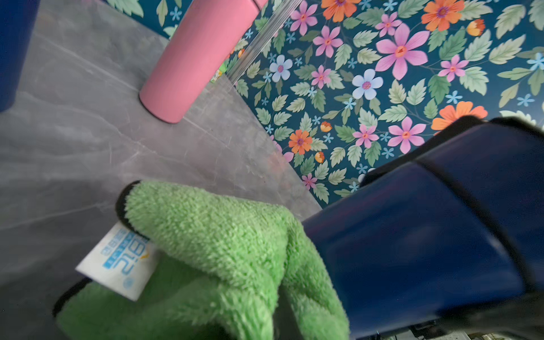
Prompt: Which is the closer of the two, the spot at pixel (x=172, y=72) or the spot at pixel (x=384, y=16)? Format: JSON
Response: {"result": "spot at pixel (x=172, y=72)"}

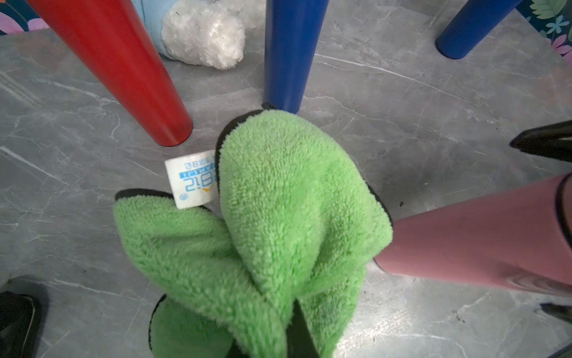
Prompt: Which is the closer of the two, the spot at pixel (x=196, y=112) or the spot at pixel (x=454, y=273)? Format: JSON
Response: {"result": "spot at pixel (x=454, y=273)"}

